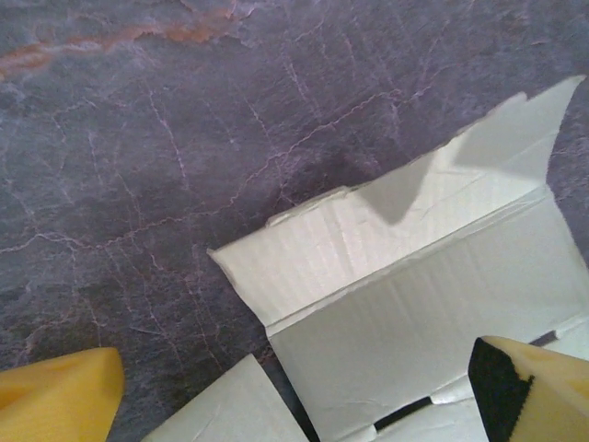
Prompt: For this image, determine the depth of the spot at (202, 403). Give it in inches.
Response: roughly 3.9 in

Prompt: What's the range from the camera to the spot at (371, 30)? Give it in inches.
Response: roughly 5.1 in

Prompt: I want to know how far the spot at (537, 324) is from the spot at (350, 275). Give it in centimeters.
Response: roughly 6.3 cm

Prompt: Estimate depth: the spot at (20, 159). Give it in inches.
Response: roughly 3.7 in

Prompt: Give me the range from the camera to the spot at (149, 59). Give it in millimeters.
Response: roughly 103 mm

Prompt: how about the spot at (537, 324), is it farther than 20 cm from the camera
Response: no

